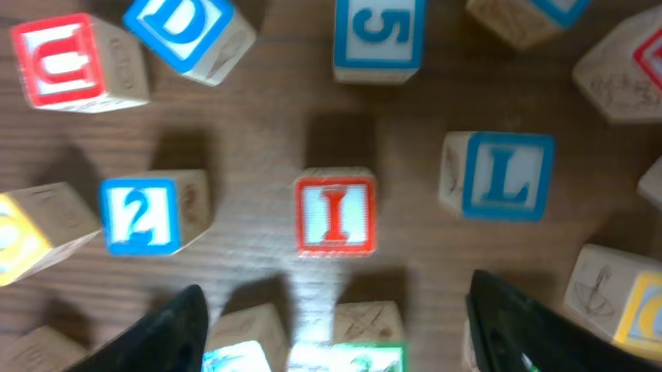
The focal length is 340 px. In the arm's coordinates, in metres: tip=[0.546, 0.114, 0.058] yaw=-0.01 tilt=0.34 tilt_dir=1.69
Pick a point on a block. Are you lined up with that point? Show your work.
Block: at (498, 164)
Spot straight below the gripper: (332, 265)
Offset right in the image ≈ 0.059 m
Offset up in the image ≈ 0.040 m
Image right, in the arm's axes = (cos(yaw), sin(yaw)) = (cos(-0.01), sin(-0.01)) = (1.000, -0.010)
Image up, in the arm's axes = (-sin(yaw), cos(yaw)) = (0.010, 1.000)
Move = offset right × image right + offset up × image up = 0.059 × (1.000, -0.010) + 0.040 × (0.010, 1.000) = (0.059, 0.039) m
Target = tip + move = (0.546, 0.114) + (0.059, 0.039) = (0.605, 0.153) m
Distance to move = √(0.059² + 0.039²) = 0.071 m
Lined up (within 0.02 m)? 0.071 ≥ 0.02, so no
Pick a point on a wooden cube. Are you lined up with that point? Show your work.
Wooden cube: at (246, 342)
Spot straight below the gripper: (332, 265)
Offset right in the image ≈ -0.035 m
Offset up in the image ≈ -0.033 m
Image right, in the arm's axes = (cos(yaw), sin(yaw)) = (cos(-0.01), sin(-0.01)) = (1.000, -0.010)
Image up, in the arm's axes = (-sin(yaw), cos(yaw)) = (0.010, 1.000)
Move = offset right × image right + offset up × image up = -0.035 × (1.000, -0.010) + (-0.033) × (0.010, 1.000) = (-0.035, -0.033) m
Target = tip + move = (0.546, 0.114) + (-0.035, -0.033) = (0.511, 0.081) m
Distance to move = √((-0.035)² + (-0.033)²) = 0.048 m
Lined up (within 0.02 m)? 0.048 ≥ 0.02, so no
